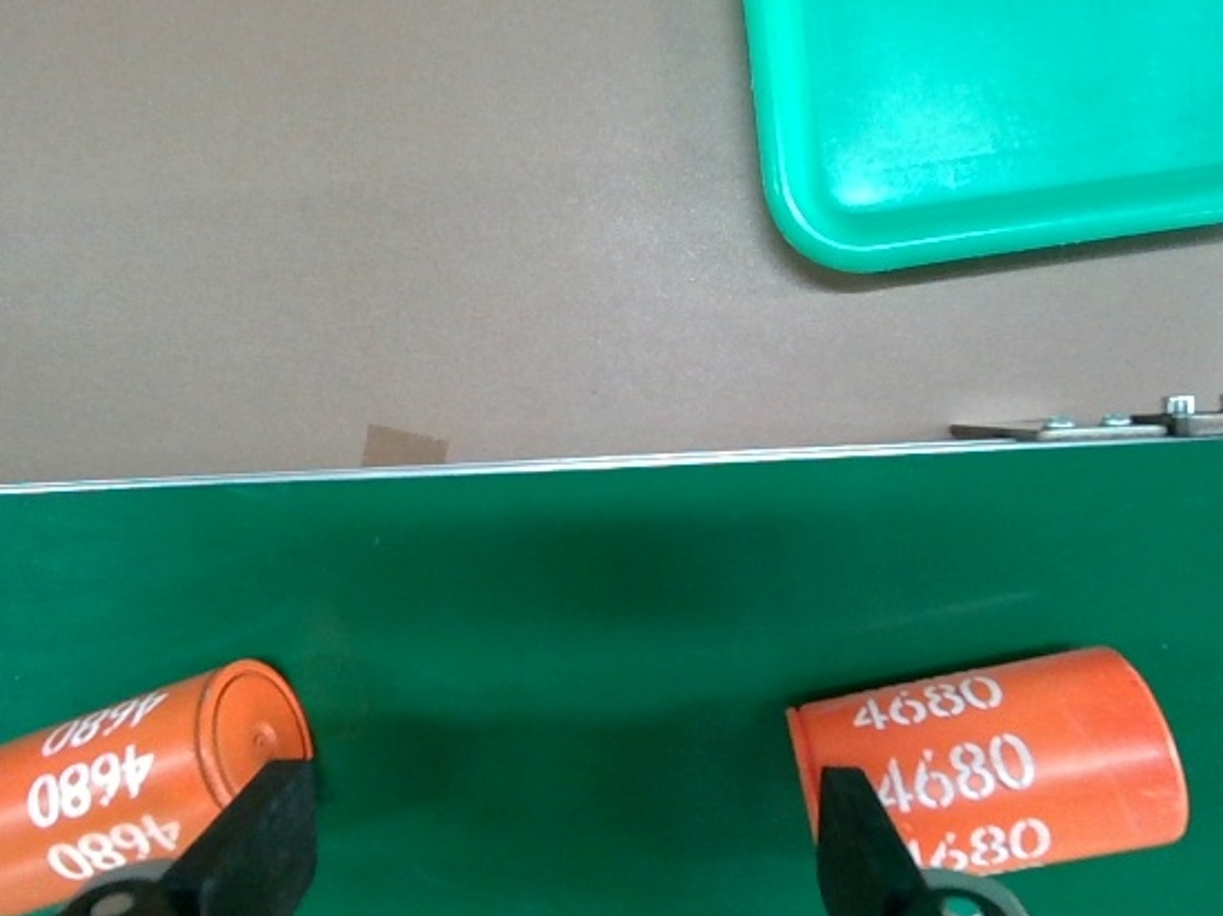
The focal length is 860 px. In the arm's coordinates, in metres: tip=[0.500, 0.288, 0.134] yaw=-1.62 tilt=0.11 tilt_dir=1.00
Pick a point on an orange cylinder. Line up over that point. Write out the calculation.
Orange cylinder: pixel (1032, 761)
Spot straight below the gripper: (611, 679)
Error right in the image ≈ 0.096 m
Error up in the image ≈ -0.006 m
Image right, in the arm's axes = (cos(yaw), sin(yaw)) = (cos(-1.62), sin(-1.62)) = (-0.049, -0.999)
Image up, in the arm's axes = (-sin(yaw), cos(yaw)) = (0.999, -0.049)
Move = error right × image right + error up × image up = 0.096 × (-0.049, -0.999) + (-0.006) × (0.999, -0.049) = (-0.011, -0.096) m
New position = tip + move = (0.500, 0.288) + (-0.011, -0.096) = (0.489, 0.192) m
Distance to move = √((-0.011)² + (-0.096)²) = 0.097 m
Lined up before moving (within 0.02 m)? 0.097 ≥ 0.02, so no
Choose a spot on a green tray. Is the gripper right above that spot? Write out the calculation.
Green tray: pixel (1003, 94)
Spot straight below the gripper: (611, 679)
Error right in the image ≈ 0.124 m
Error up in the image ≈ 0.173 m
Image right, in the arm's axes = (cos(yaw), sin(yaw)) = (cos(-1.62), sin(-1.62)) = (-0.049, -0.999)
Image up, in the arm's axes = (-sin(yaw), cos(yaw)) = (0.999, -0.049)
Move = error right × image right + error up × image up = 0.124 × (-0.049, -0.999) + 0.173 × (0.999, -0.049) = (0.167, -0.132) m
New position = tip + move = (0.500, 0.288) + (0.167, -0.132) = (0.667, 0.156) m
Distance to move = √(0.167² + (-0.132)²) = 0.213 m
Lined up (within 0.02 m)? 0.213 ≥ 0.02, so no
